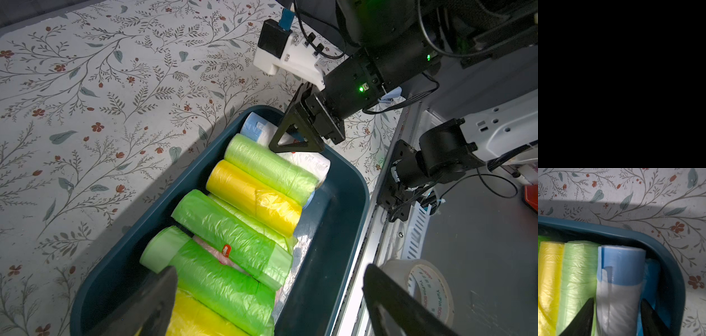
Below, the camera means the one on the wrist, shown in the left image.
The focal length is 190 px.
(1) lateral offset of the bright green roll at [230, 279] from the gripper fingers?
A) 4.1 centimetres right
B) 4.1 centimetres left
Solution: B) 4.1 centimetres left
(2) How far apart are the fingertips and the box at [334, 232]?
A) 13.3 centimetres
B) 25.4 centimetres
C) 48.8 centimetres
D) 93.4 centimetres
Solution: B) 25.4 centimetres
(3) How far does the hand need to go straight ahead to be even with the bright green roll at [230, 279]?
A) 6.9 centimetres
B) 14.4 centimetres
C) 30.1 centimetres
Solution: A) 6.9 centimetres
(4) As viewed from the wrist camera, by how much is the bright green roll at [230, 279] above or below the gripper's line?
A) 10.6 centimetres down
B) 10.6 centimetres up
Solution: A) 10.6 centimetres down
